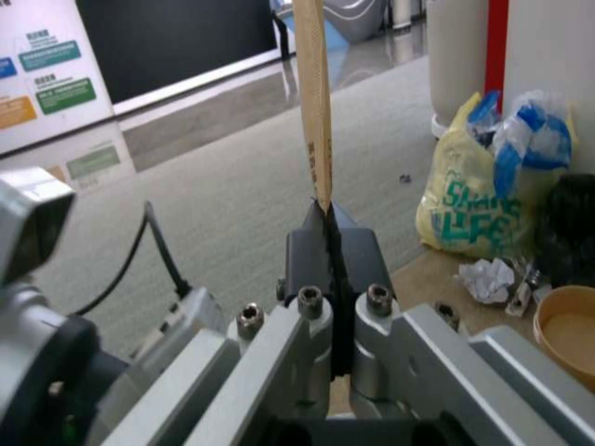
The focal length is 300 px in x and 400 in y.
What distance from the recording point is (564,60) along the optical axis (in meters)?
0.697

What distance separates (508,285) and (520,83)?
42.0 cm

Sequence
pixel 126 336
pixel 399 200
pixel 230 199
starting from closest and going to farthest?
pixel 126 336
pixel 399 200
pixel 230 199

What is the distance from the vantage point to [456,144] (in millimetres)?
807

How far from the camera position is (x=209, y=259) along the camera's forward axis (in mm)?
1104

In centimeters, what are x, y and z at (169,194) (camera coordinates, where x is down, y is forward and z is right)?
(-11.4, 165.8, -71.9)

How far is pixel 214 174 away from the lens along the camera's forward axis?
175.6cm

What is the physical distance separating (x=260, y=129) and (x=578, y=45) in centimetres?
183.3

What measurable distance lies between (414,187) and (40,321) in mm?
1214

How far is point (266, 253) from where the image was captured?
106.5cm

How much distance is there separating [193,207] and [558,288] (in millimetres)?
1373

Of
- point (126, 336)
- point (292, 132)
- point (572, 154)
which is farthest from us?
point (292, 132)

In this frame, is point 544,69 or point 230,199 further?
point 230,199

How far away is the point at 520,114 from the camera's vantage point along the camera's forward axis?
0.640m

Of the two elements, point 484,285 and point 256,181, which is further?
point 256,181

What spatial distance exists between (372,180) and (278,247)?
523mm

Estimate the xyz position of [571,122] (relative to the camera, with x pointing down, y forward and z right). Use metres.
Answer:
(-0.173, 0.685, 0.627)

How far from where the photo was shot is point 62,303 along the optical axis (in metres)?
1.058

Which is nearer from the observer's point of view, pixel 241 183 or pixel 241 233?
pixel 241 233

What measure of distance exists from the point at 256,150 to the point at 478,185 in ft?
4.530

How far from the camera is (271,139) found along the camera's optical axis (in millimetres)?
2001

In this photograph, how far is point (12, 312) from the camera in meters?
0.162

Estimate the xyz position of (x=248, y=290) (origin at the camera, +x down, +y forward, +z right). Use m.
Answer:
(0.159, 0.932, -0.156)
